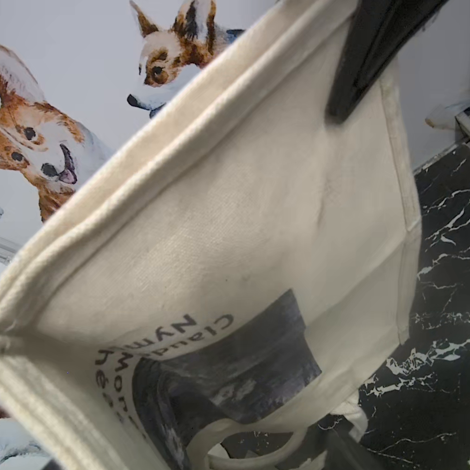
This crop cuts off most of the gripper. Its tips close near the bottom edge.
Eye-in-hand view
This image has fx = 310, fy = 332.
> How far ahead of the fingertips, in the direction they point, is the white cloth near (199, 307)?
4.5 centimetres
